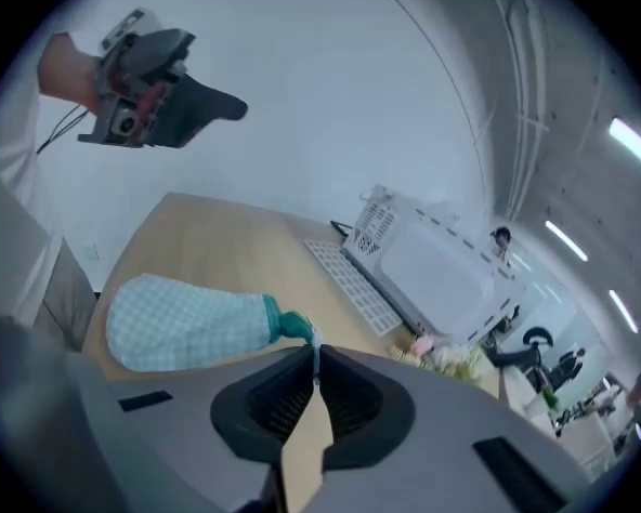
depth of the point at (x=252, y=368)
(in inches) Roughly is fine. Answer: 3 in or so.
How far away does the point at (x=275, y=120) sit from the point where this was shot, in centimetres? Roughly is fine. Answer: It's roughly 57 cm from the lens.
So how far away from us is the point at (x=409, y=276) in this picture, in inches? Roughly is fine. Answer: The point at (x=409, y=276) sits about 14 in away.
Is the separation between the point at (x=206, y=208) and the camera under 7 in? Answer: no
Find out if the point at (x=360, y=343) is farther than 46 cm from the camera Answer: no
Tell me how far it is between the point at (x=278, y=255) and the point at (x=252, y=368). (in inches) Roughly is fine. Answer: That's roughly 14 in.
